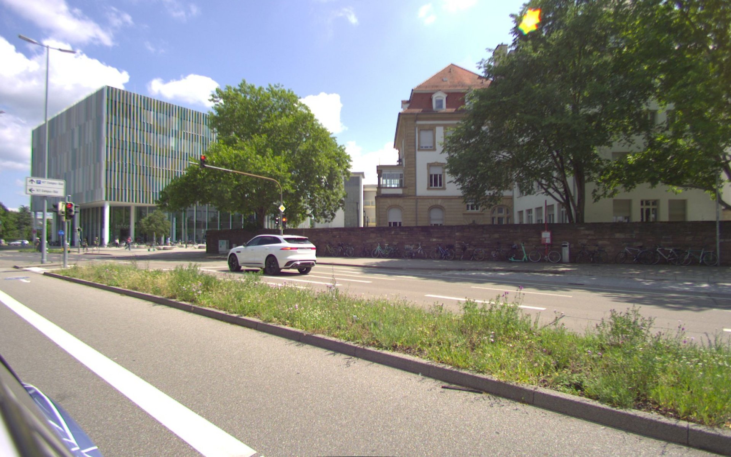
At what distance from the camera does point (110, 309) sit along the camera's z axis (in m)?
7.61

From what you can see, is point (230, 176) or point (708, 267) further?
point (230, 176)

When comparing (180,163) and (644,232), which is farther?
(180,163)

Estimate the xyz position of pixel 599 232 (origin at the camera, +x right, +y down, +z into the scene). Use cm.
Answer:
(1330, 29, 2109)

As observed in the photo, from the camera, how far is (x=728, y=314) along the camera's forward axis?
807 centimetres

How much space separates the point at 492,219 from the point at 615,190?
59.9 ft

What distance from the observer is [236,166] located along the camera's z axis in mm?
30877

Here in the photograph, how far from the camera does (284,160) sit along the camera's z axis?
3123 cm

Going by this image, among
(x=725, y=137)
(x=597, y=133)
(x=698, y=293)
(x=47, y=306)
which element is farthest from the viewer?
(x=597, y=133)

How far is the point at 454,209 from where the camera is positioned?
42417 mm

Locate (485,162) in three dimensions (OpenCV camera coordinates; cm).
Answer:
(715, -360, 2167)

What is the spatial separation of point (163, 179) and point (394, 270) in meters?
68.7

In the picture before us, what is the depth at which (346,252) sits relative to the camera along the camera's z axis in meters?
29.1

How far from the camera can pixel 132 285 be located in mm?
9819

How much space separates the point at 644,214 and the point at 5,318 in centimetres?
3513

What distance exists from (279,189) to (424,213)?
18676 millimetres

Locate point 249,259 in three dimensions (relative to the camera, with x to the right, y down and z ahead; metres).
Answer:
(-4.71, 1.36, 16.28)

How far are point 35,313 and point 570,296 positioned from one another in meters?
12.7

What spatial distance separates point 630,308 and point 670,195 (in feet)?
86.1

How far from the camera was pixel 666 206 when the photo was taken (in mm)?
28101

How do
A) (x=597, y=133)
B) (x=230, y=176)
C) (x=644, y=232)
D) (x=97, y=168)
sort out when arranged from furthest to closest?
1. (x=97, y=168)
2. (x=230, y=176)
3. (x=644, y=232)
4. (x=597, y=133)

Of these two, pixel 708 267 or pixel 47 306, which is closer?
pixel 47 306

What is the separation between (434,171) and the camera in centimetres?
4301
